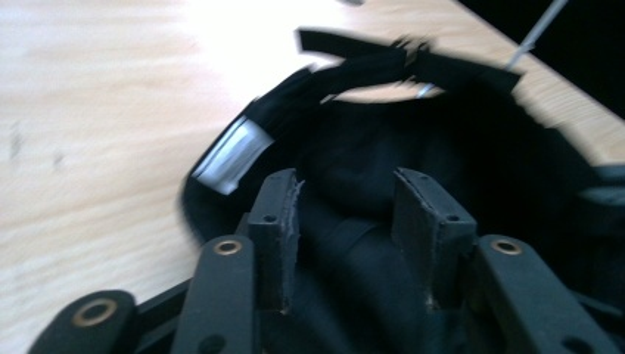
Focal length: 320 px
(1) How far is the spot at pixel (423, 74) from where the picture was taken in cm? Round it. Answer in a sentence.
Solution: From the lens, the spot at pixel (423, 74) is about 16 cm away.
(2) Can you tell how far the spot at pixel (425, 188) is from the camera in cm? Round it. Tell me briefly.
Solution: The spot at pixel (425, 188) sits 9 cm from the camera.
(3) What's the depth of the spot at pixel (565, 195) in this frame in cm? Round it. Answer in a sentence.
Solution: The range from the camera to the spot at pixel (565, 195) is 14 cm.
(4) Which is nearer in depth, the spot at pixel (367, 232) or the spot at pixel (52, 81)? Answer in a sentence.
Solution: Between the spot at pixel (52, 81) and the spot at pixel (367, 232), the nearer to the camera turns out to be the spot at pixel (367, 232).
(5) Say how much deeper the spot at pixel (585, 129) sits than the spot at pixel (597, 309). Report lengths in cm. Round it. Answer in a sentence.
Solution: The distance from the camera to the spot at pixel (585, 129) exceeds that to the spot at pixel (597, 309) by 34 cm.
